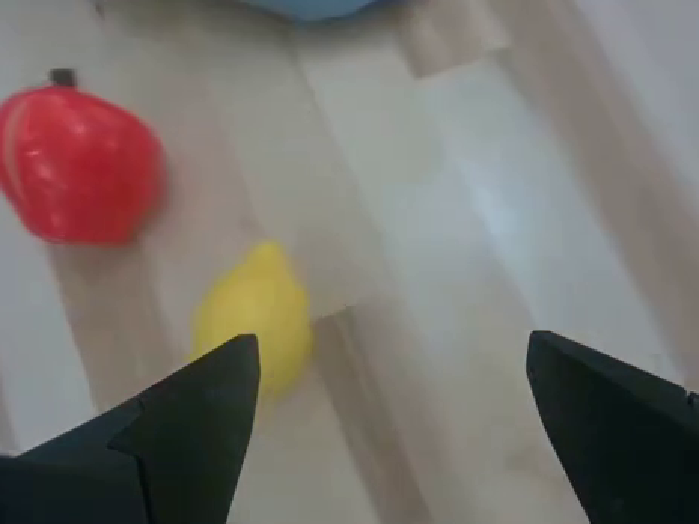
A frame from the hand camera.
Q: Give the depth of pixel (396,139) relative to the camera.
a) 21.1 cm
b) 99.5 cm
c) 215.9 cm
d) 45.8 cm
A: a
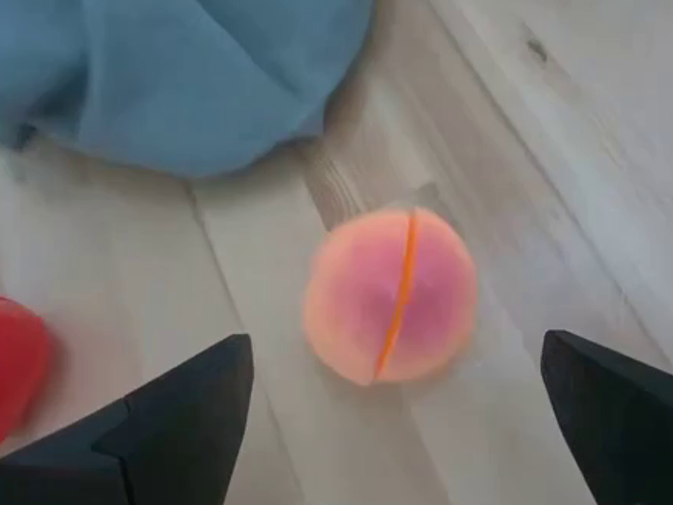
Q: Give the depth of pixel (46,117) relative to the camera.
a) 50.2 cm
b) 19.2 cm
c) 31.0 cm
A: b
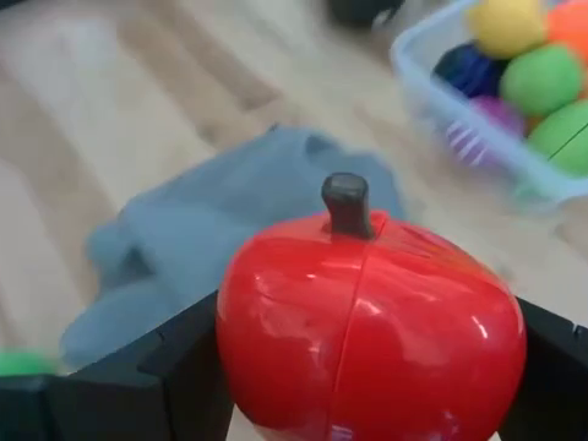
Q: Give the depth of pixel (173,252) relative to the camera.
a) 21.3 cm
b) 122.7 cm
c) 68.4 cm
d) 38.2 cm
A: a
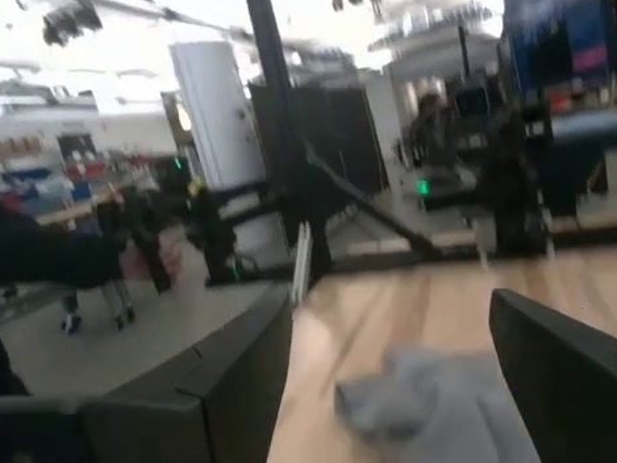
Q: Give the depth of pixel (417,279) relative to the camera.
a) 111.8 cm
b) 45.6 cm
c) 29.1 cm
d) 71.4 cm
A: d
